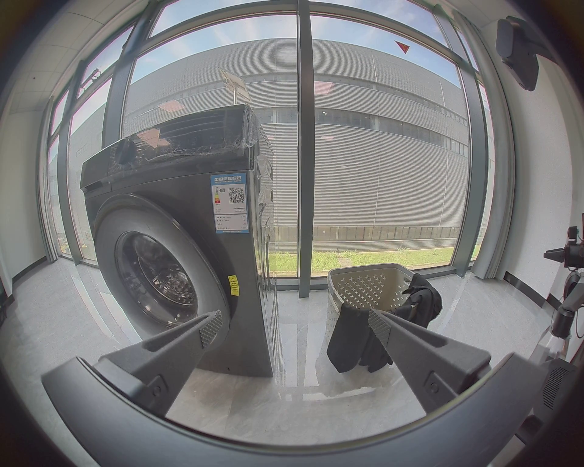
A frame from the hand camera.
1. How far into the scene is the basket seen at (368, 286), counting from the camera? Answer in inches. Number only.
26.7
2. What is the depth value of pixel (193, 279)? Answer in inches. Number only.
11.5
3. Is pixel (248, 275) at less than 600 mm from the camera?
Yep.
